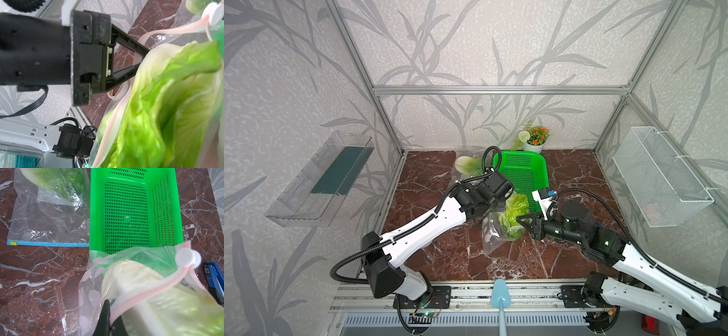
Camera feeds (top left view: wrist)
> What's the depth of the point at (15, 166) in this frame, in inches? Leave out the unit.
25.8
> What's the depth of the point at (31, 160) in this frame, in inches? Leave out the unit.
29.5
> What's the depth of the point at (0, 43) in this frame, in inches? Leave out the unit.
4.3
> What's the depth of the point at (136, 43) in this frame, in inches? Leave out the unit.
5.9
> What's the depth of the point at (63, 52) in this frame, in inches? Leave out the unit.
4.6
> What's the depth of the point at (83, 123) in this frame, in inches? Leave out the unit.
24.6
